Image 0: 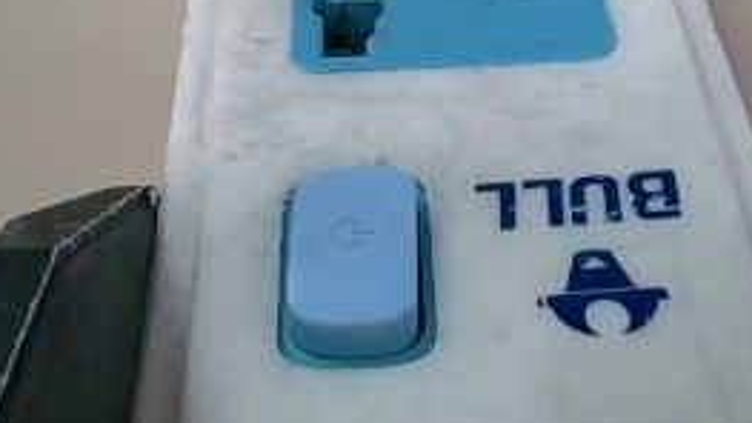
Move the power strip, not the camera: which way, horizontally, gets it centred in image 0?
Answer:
left
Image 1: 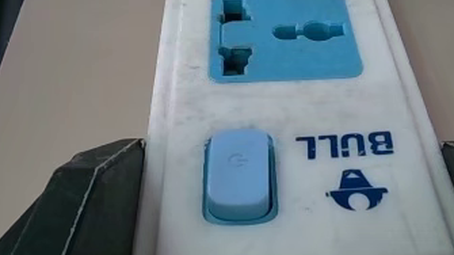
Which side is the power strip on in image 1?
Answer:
right
